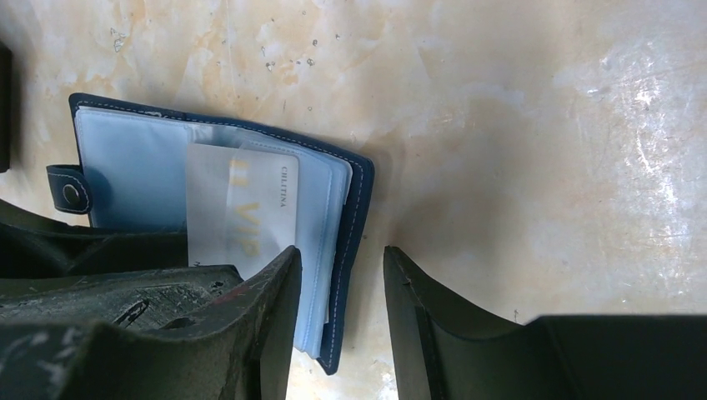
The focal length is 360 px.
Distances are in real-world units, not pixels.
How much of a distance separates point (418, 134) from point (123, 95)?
17.2 cm

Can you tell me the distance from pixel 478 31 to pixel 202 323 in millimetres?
117

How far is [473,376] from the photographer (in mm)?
52

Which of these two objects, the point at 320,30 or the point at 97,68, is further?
the point at 97,68

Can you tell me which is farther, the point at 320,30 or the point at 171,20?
the point at 171,20

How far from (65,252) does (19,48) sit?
6.75 inches

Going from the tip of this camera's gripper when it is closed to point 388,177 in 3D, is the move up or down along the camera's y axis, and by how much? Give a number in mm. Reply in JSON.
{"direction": "up", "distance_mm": 31}

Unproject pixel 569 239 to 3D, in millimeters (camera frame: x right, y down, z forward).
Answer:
(73, 13, 122)

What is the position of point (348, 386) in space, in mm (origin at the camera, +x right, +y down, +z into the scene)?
(-3, 94, 183)

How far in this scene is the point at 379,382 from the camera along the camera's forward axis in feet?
0.569

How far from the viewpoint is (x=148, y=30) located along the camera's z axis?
181mm

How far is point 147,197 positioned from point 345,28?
0.125 meters

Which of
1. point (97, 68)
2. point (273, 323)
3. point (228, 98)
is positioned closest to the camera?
point (273, 323)

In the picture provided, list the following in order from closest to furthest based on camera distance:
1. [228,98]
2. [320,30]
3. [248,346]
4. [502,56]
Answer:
[248,346] < [502,56] < [320,30] < [228,98]

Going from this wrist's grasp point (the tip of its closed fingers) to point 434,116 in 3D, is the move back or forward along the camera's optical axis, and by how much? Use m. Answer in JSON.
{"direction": "back", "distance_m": 0.018}

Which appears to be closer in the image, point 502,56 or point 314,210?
point 502,56

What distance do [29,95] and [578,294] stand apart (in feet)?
1.112

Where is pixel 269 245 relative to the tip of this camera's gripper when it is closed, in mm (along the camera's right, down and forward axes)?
(-34, -1, 13)

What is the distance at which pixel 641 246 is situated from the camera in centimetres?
11.3

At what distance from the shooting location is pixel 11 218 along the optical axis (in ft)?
0.510

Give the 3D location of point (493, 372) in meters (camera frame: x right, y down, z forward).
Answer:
(0.018, 0.022, 0.047)

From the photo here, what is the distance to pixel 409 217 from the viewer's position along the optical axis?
0.145 metres

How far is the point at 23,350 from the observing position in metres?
0.032

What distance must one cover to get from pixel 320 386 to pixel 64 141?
0.230 metres

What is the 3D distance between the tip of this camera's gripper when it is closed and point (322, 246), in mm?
11

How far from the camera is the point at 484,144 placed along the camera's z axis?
0.412 ft

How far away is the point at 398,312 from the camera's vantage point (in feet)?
0.359
